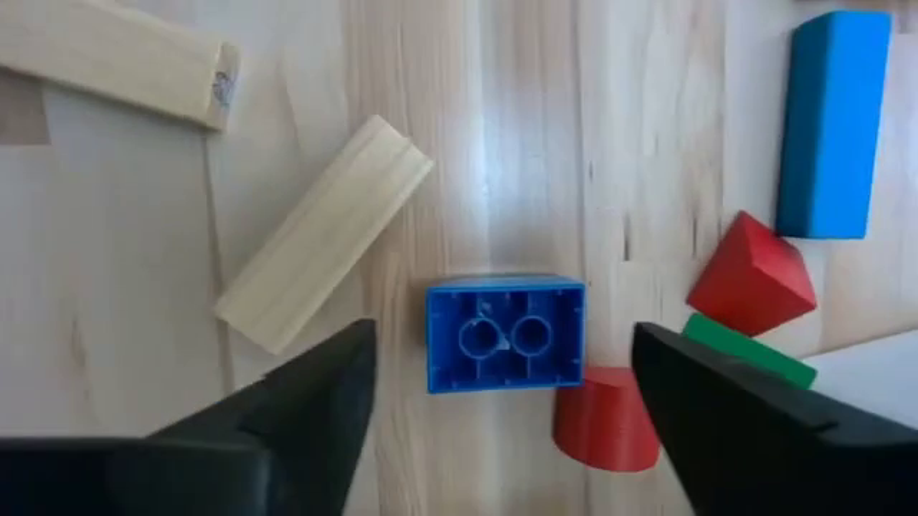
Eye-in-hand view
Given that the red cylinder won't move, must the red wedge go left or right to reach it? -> left
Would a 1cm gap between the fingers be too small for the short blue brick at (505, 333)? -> yep
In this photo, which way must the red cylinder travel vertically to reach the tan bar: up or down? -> up
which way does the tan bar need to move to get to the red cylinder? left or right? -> right
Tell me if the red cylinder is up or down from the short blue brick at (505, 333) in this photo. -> down
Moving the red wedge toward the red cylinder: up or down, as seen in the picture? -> down
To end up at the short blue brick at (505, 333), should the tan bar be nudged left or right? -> right
